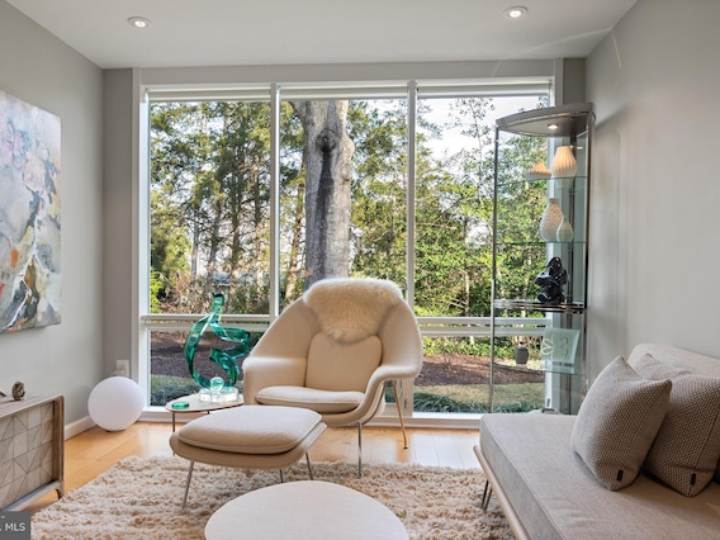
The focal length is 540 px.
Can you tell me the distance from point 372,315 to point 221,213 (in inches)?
59.2

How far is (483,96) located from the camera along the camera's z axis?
4.00 meters

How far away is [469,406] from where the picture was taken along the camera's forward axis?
4.03m

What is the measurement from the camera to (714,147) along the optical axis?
88.4 inches

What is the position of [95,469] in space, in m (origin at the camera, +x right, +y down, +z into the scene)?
(-1.46, 1.10, 2.96)

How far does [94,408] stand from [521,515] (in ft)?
9.43

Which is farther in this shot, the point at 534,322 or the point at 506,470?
the point at 534,322

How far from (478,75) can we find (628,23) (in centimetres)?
103

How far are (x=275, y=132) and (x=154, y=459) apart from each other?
2.38 m

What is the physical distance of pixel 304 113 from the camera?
13.4 feet

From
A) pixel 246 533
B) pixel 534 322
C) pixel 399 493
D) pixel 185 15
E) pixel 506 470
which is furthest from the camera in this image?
pixel 534 322

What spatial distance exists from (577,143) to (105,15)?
2949 mm

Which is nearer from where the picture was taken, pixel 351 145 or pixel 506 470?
pixel 506 470

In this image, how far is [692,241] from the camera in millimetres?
2403

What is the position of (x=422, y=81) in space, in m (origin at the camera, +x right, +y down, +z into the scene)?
(0.45, -1.36, 3.95)

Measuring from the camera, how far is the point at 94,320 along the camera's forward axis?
12.9ft

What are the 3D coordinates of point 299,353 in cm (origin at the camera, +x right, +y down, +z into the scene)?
(-38, 52, 341)

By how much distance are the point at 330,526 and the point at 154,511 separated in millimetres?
1189

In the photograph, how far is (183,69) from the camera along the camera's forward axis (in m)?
4.03

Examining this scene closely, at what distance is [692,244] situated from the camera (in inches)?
94.7

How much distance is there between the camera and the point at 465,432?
380cm

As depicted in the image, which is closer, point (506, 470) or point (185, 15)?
point (506, 470)

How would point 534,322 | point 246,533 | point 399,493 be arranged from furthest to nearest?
point 534,322 > point 399,493 > point 246,533
